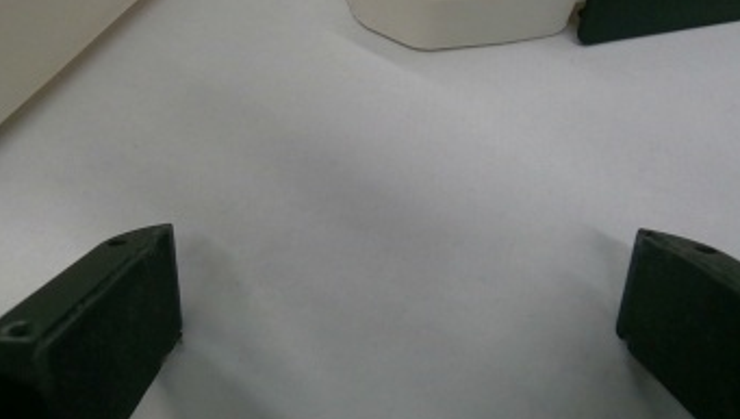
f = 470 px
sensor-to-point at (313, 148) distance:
119 millimetres
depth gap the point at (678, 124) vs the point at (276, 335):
28 millimetres
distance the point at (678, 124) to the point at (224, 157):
118 millimetres
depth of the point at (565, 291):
105 millimetres
